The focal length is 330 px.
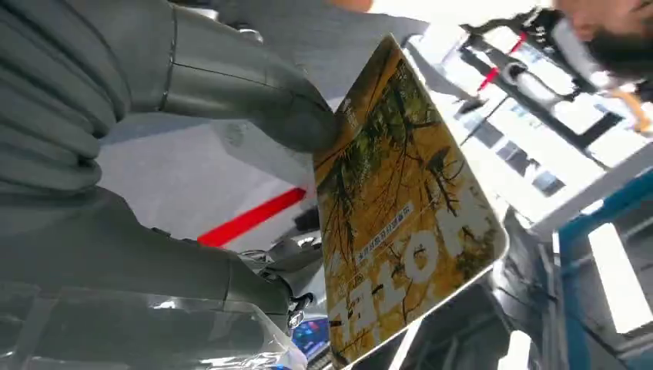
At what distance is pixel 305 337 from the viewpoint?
563.2 cm

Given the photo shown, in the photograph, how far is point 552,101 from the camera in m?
1.579

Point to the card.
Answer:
[401, 209]
